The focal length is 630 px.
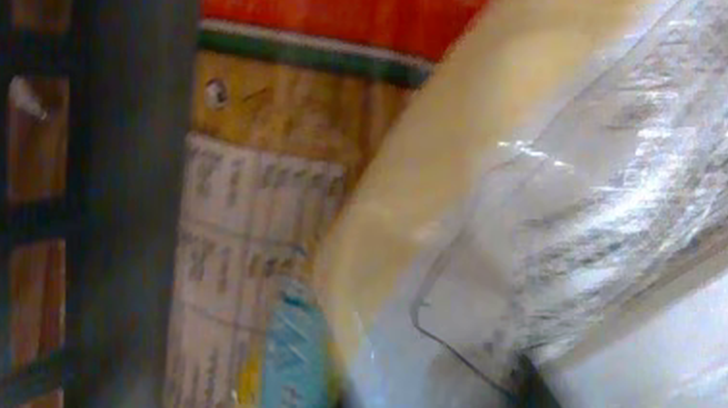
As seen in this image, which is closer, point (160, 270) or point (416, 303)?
point (416, 303)

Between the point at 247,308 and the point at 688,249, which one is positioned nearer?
the point at 688,249

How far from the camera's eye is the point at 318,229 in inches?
4.32

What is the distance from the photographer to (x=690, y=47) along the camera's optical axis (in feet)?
0.252

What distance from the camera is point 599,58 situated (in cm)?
7.8

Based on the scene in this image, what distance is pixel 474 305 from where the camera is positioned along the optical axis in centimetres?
8.7

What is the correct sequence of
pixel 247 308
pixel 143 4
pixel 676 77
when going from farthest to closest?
pixel 143 4 > pixel 247 308 > pixel 676 77

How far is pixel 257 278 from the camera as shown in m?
0.115

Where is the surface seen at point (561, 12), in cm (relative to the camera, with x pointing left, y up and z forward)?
(-2.6, 2.5, 7.9)

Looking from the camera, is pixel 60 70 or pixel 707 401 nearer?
pixel 707 401

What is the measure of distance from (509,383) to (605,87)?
1.75 inches

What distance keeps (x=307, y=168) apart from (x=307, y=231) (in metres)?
0.011

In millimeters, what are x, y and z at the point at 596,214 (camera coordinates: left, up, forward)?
(-32, -2, 84)

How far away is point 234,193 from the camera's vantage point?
0.115 meters

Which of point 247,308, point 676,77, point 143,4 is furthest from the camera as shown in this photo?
point 143,4

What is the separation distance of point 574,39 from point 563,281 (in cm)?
3.4

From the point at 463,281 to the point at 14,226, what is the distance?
3.97 inches

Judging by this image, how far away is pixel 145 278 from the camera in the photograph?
0.155 metres

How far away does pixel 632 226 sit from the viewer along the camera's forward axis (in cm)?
8.4

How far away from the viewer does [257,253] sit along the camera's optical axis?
0.115 m

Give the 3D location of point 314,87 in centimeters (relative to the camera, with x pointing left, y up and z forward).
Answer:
(0.8, 1.9, 10.5)

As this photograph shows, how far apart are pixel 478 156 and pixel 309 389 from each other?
41 millimetres

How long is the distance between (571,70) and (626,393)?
0.049 metres
